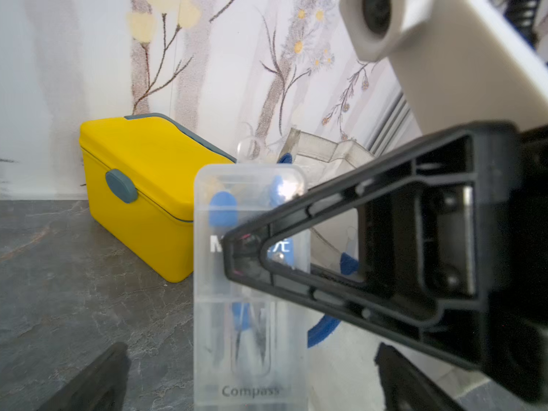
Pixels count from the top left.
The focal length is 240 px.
**How would the gripper need to translate, in its own coordinates, for its tips to touch the yellow box near (145, 157)?**
left 135 millimetres, up 10 millimetres, forward 246 millimetres

